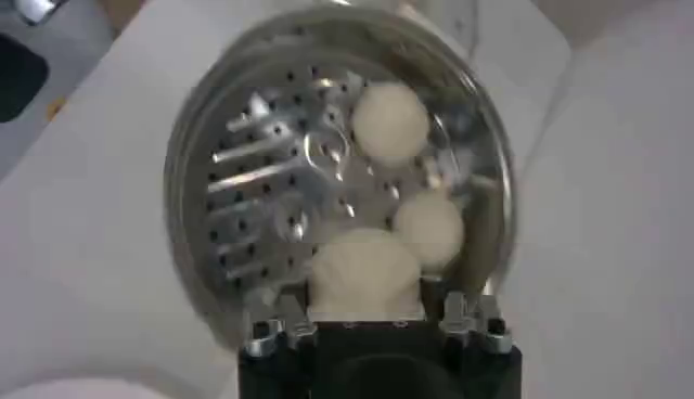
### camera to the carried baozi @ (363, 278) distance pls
0.191 metres

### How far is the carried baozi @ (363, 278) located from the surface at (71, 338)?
0.371 metres

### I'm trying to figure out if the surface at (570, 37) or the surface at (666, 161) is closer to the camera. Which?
the surface at (666, 161)

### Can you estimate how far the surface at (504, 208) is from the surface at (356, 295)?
0.204 metres

